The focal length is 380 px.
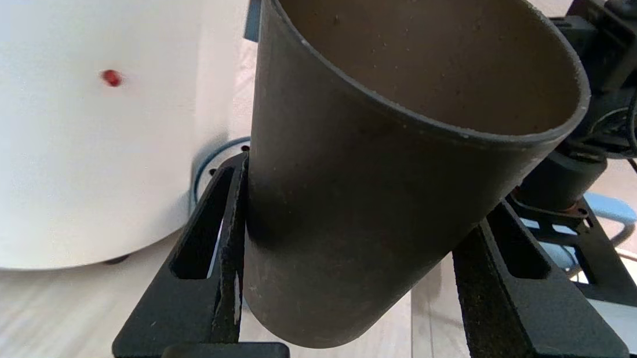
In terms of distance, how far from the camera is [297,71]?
0.063m

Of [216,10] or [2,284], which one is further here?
[2,284]

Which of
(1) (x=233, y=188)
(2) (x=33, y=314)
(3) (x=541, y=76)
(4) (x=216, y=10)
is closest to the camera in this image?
(3) (x=541, y=76)

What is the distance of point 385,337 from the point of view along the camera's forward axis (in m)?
0.254

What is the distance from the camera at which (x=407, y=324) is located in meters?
0.266

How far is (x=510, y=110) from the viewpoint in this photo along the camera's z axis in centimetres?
9.8

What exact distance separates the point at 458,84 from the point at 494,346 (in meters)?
0.072

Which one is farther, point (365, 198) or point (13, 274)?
point (13, 274)

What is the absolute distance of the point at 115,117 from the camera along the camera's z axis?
0.156 m

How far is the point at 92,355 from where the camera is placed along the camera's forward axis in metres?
0.194

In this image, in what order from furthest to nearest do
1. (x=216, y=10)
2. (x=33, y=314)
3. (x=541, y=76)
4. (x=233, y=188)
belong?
(x=33, y=314)
(x=216, y=10)
(x=233, y=188)
(x=541, y=76)

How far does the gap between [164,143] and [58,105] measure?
52mm

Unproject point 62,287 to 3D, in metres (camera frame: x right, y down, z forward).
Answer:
(-0.150, 0.064, 0.213)

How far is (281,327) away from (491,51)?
0.358ft

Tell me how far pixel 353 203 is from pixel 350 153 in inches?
0.51

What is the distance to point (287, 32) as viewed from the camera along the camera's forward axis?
6.1 centimetres

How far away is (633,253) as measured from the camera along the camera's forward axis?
1.783m

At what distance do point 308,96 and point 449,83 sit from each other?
69 mm

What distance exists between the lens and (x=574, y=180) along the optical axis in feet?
1.350

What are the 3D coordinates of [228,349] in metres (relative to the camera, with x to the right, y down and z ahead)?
(-0.015, 0.028, 0.062)

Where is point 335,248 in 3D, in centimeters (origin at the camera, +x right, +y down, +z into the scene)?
(0.4, 1.6, 8.7)

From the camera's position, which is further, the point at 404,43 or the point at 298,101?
the point at 404,43

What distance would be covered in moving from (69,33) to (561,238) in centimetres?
49.8
